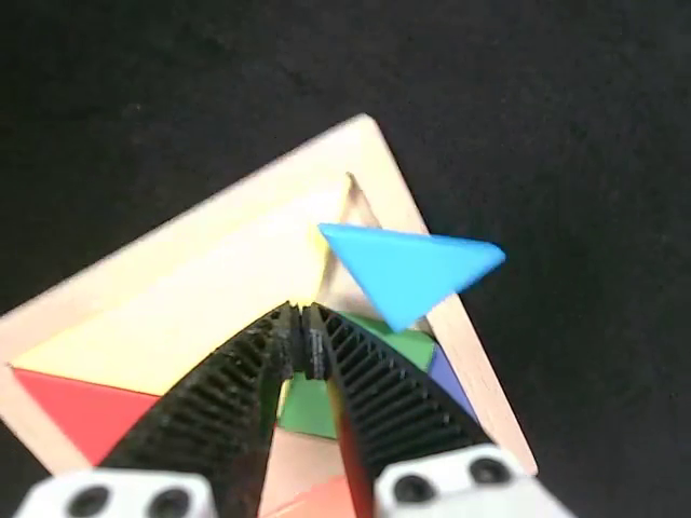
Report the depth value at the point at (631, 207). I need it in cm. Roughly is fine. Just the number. 15
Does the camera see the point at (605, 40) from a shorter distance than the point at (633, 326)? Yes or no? yes
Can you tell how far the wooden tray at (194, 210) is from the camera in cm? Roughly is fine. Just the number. 13
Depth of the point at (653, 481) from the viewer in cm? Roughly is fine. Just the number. 18
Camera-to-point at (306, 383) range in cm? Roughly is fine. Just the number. 14
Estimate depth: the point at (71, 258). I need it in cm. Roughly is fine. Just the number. 13
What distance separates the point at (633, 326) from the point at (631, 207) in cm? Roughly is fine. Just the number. 4
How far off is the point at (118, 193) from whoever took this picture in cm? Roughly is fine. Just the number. 12
